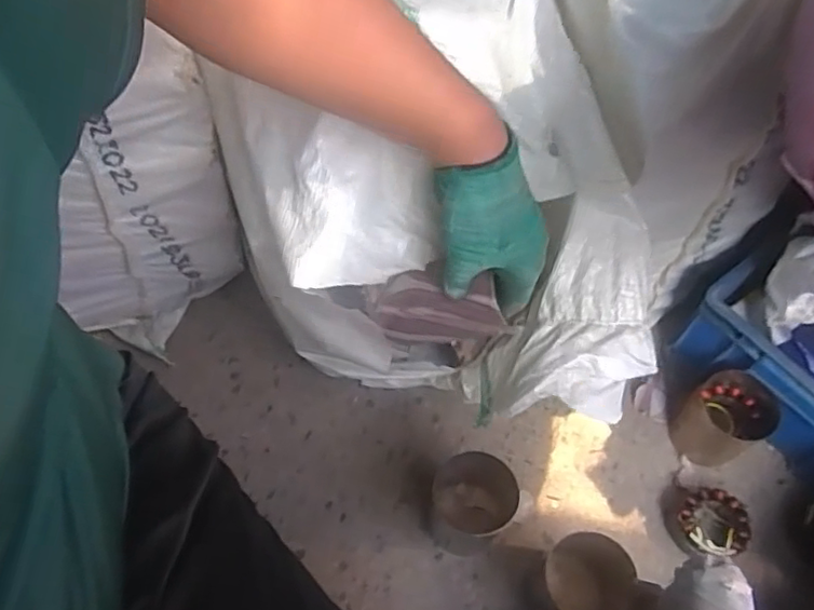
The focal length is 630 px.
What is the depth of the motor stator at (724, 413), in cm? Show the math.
Edge pixels: (676, 455), (775, 397)
Actual span ≈ 14.6 cm
Span in pixels = √((775 − 676)² + (455 − 397)²) = 115 px
Depth = focal length × actual span ÷ span in pixels = 630 × 14.6 ÷ 115 = 80.0 cm
